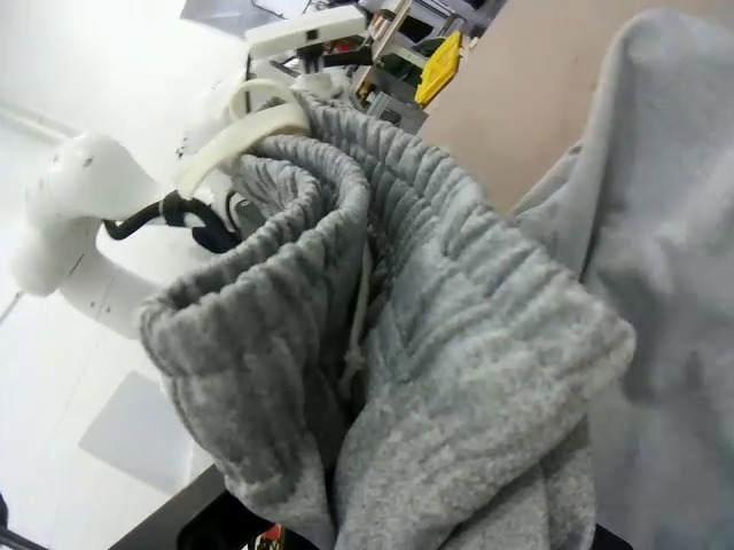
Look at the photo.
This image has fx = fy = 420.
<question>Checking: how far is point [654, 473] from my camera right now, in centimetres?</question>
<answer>approx. 15.2 cm</answer>
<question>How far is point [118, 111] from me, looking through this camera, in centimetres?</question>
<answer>approx. 350.2 cm</answer>
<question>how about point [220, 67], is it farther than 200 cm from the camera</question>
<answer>yep</answer>
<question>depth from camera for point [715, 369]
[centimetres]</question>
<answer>approx. 14.3 cm</answer>
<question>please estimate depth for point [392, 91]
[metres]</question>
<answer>approx. 2.290 m</answer>
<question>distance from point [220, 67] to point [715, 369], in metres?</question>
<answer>approx. 4.162 m</answer>
